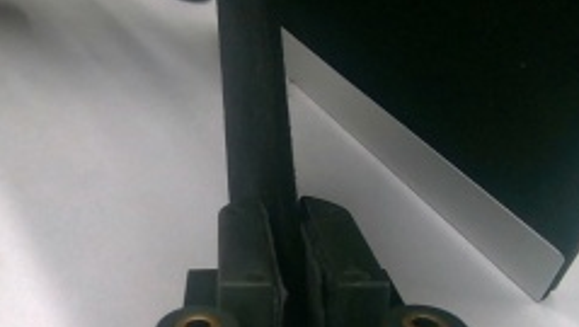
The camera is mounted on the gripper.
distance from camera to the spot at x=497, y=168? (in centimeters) 13.5 centimeters
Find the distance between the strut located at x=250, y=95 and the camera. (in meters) 0.095 meters
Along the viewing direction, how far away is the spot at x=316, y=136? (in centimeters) 18.4 centimeters
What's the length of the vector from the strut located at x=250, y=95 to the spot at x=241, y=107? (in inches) 0.1 inches
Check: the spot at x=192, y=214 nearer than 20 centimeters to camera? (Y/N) Y
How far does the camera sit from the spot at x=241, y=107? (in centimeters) 9.6 centimeters
